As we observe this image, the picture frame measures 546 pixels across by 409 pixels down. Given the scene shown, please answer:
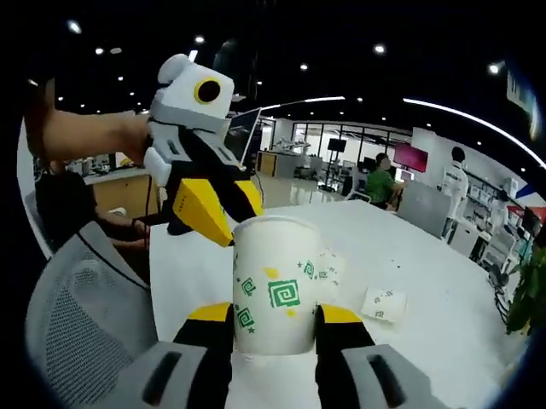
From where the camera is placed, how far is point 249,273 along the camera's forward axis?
98 millimetres

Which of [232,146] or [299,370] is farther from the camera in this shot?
[232,146]

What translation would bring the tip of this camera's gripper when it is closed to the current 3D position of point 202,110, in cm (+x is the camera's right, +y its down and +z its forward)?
(-7.9, -15.9, 1.1)

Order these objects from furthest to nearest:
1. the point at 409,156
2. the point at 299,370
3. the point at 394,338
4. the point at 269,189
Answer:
the point at 269,189
the point at 409,156
the point at 394,338
the point at 299,370

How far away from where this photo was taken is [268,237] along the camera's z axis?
10.3 cm

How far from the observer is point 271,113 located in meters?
5.38

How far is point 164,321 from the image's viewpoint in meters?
0.21

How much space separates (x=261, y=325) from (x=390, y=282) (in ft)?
1.43

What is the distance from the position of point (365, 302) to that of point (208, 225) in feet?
0.96

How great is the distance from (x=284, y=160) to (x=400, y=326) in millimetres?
5000

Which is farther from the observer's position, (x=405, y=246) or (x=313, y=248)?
(x=405, y=246)

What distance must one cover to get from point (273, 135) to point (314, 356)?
5.97 meters

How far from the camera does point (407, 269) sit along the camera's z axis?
0.43 meters

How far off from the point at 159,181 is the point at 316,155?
5.66 m

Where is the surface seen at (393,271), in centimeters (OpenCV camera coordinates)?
(34.1, 14.9, 41.5)

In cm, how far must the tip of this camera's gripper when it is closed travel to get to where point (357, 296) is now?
28.2

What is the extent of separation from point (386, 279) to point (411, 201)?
1.23 meters

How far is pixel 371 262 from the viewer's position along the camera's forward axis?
1.494 feet

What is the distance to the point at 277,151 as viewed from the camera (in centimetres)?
516.5

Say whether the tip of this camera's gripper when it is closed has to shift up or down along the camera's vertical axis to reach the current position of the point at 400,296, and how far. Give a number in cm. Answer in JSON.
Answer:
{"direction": "down", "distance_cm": 8.4}

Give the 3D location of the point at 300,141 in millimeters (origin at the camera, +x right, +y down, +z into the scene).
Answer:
(800, -2338, 5028)

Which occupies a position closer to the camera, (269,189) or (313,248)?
(313,248)

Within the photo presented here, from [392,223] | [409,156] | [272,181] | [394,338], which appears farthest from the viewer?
[272,181]

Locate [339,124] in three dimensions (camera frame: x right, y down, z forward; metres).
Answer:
(2.101, -3.024, 4.897)

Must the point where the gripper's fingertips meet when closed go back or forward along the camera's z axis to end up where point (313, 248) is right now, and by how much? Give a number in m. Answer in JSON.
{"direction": "back", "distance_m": 0.018}

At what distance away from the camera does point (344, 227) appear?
0.67 metres

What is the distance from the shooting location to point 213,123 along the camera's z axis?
161mm
